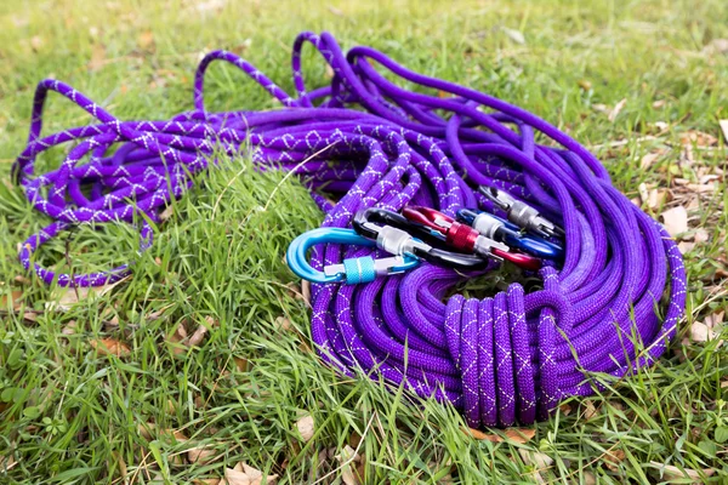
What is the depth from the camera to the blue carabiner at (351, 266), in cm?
55.8
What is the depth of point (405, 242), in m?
0.571
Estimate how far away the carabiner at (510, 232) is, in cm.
59.2
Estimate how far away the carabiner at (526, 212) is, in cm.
60.5
